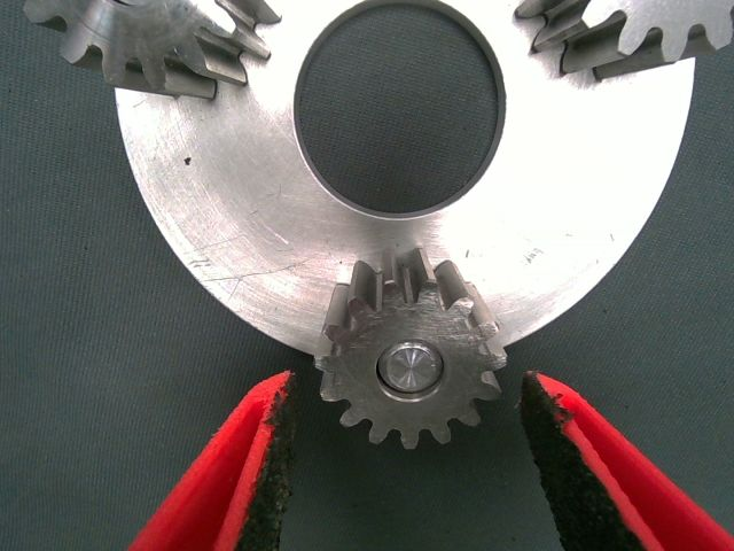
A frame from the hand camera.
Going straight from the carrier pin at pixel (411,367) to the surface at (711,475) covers 12.7 cm.
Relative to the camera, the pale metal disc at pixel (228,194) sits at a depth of 11.4 cm.
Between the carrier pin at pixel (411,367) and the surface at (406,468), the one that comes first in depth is the carrier pin at pixel (411,367).
